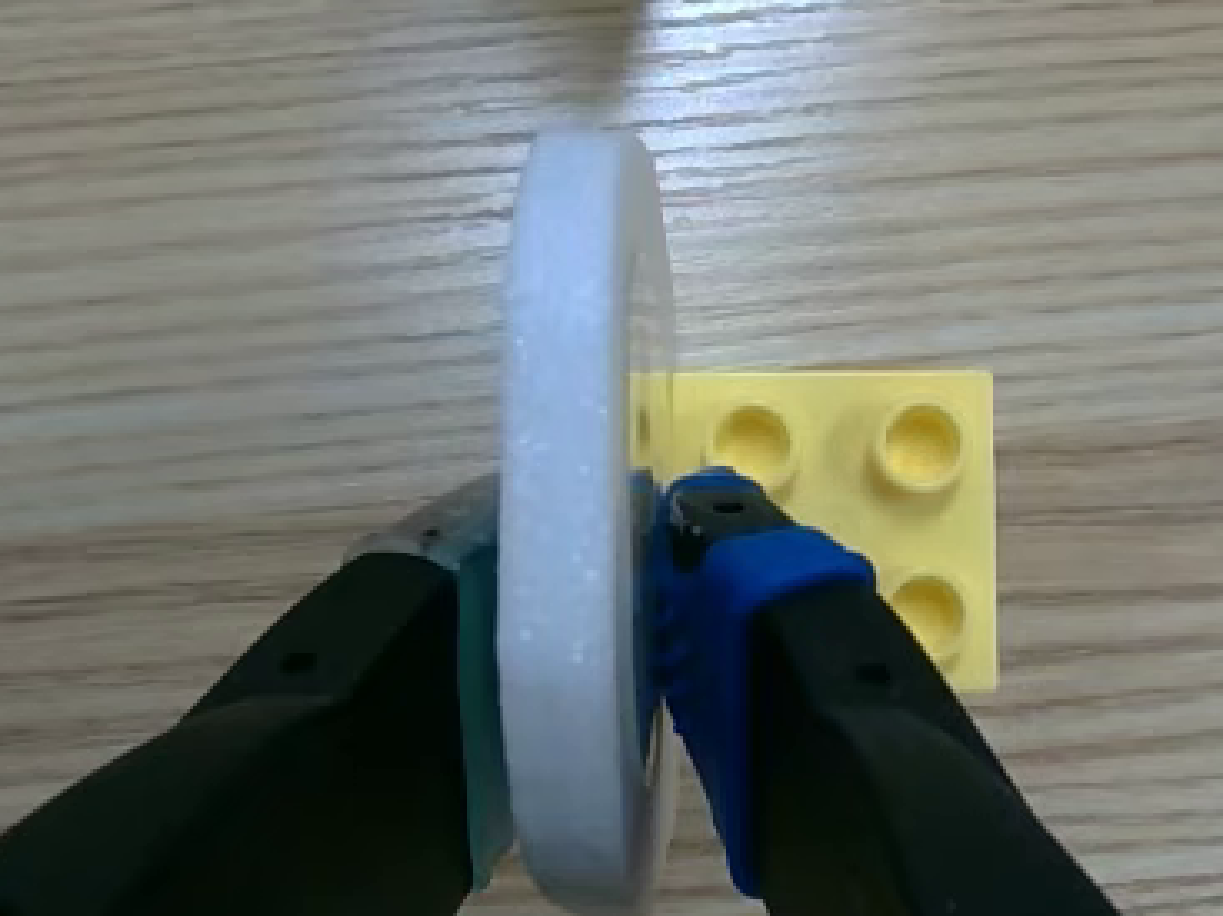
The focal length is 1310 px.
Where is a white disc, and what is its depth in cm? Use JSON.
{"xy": [588, 294], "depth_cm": 8.3}
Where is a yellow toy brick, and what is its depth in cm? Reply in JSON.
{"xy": [878, 458], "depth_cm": 13.5}
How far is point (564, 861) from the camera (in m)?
0.086
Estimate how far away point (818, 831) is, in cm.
8.3
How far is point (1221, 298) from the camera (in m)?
0.169
